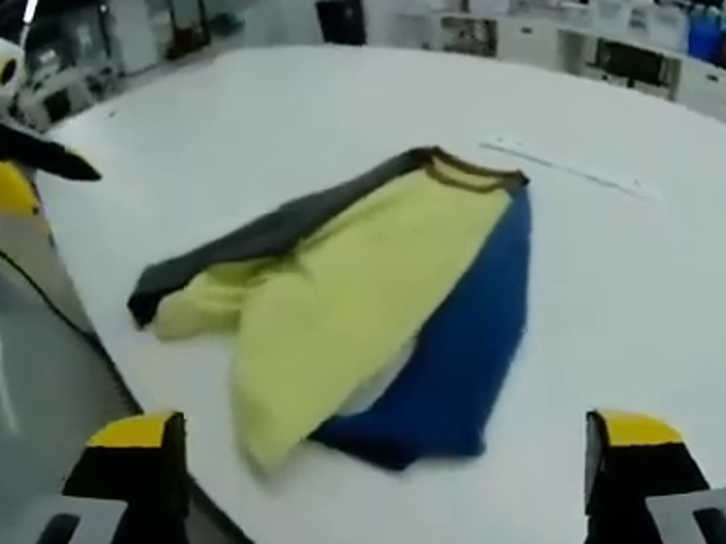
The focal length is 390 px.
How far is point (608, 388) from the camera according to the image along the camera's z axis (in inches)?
9.96

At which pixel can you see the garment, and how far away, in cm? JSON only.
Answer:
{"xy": [355, 288], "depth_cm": 34.8}

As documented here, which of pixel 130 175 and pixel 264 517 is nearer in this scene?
pixel 264 517

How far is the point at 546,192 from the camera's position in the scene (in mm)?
461

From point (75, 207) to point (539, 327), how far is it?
77.3 cm

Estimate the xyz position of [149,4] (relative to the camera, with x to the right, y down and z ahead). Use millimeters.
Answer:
(-3496, -4140, 4503)

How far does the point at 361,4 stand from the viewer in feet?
7.957

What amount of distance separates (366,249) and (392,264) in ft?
0.115

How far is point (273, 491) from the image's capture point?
23.2 cm

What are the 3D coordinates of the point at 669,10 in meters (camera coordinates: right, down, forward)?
(1.712, -1.446, 1.324)

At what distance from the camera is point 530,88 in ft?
2.594

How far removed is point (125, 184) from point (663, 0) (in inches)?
298.32

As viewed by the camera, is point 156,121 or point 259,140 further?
point 156,121

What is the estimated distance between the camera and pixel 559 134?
0.589 meters

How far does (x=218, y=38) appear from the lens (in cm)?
545.8

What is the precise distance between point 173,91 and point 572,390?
1435 mm

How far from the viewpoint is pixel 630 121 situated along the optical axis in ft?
2.056

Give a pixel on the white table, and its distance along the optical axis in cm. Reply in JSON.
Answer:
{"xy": [689, 336], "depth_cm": 26.6}

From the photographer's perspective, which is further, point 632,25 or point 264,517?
point 632,25
